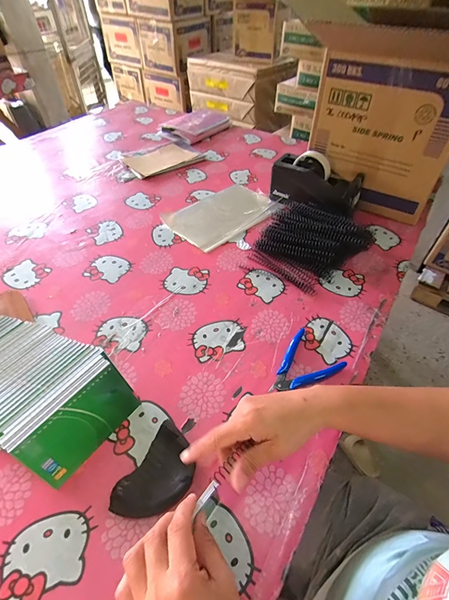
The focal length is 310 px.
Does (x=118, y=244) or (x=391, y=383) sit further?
(x=391, y=383)

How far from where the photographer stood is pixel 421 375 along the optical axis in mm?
1407

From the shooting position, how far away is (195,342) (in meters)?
0.493

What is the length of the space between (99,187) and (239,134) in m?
0.540

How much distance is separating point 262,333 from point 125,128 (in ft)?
3.259

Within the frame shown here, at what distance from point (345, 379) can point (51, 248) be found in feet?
2.018

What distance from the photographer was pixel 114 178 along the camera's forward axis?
84.8cm

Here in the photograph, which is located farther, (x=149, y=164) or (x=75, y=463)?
(x=149, y=164)

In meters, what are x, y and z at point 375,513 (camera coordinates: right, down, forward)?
(0.209, 0.293, 0.424)

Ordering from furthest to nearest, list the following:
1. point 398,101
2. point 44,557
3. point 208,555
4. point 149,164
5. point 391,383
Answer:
point 391,383
point 149,164
point 398,101
point 44,557
point 208,555

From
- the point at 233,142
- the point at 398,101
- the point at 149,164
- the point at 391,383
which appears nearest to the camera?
the point at 398,101

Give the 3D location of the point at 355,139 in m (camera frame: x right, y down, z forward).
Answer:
(0.273, -0.336, 0.643)

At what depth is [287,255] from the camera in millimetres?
607

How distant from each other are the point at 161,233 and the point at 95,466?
46.6 cm

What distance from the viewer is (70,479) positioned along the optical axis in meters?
0.363

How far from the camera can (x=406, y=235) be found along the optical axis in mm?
664

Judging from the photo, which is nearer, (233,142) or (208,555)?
(208,555)

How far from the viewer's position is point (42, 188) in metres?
0.826

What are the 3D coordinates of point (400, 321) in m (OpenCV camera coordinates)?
(0.898, 0.108, 1.569)

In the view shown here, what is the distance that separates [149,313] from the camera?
0.532m

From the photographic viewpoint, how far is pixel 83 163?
0.916 metres

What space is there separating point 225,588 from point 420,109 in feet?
2.440

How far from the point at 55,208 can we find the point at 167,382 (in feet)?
1.844
